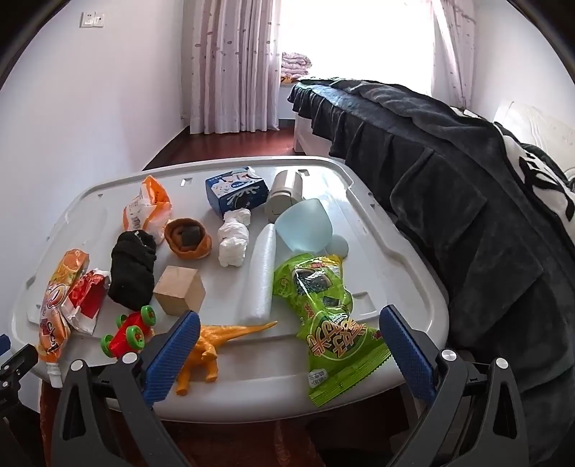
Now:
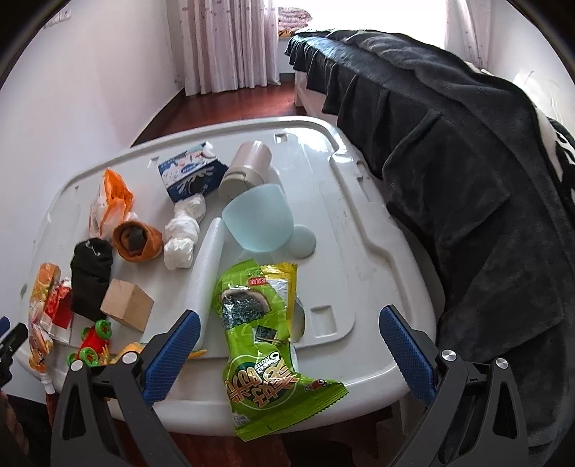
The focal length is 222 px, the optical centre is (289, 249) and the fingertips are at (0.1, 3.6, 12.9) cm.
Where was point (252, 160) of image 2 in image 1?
[292, 184]
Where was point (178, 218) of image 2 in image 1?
[231, 223]
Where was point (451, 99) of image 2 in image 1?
[442, 139]
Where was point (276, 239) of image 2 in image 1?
[320, 242]
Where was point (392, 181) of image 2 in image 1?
[399, 205]
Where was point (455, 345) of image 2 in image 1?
[465, 318]
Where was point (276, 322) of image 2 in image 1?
[338, 293]
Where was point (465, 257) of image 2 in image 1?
[461, 254]
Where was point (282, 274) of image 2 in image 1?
[334, 263]
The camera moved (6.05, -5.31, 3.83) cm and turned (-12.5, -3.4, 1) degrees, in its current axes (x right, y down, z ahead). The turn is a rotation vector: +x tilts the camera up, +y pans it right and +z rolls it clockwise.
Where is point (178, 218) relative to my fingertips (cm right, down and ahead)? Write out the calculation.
In image 1: (231, 223)
Lens distortion: too large to triangulate
Depth ≈ 20.6 cm
Right of the camera ≈ -11.5 cm
Down from the camera ≈ -3.2 cm
From the fingertips = (right, down, depth) - fingertips = (-11.5, -3.2, 20.6) - (0.1, 3.6, 12.9) = (-11.6, -6.8, 7.7) cm
If I closed now, would that point be between the fingertips? no
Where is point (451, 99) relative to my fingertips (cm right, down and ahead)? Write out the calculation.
In image 1: (442, 139)
Lens distortion: too large to triangulate
Depth ≈ 15.0 cm
Right of the camera ≈ 17.8 cm
Down from the camera ≈ -16.5 cm
From the fingertips = (right, down, depth) - fingertips = (17.8, -16.5, 15.0) - (0.1, 3.6, 12.9) = (17.7, -20.1, 2.1) cm
If I closed now, would that point be between the fingertips? no
